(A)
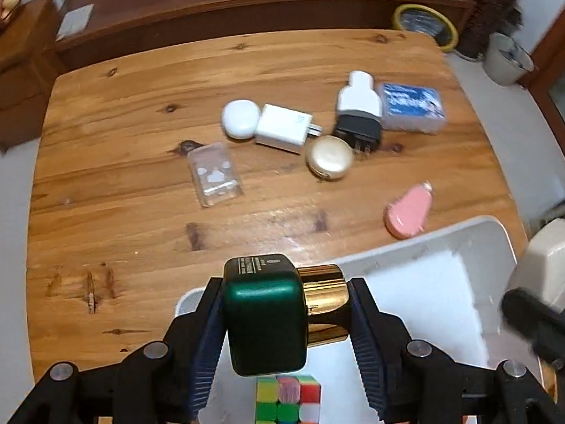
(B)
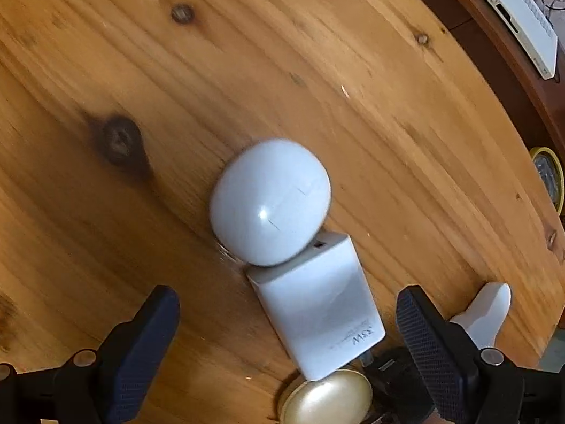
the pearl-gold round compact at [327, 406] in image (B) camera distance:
5.7 inches.
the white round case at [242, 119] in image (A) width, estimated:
1.8 inches.
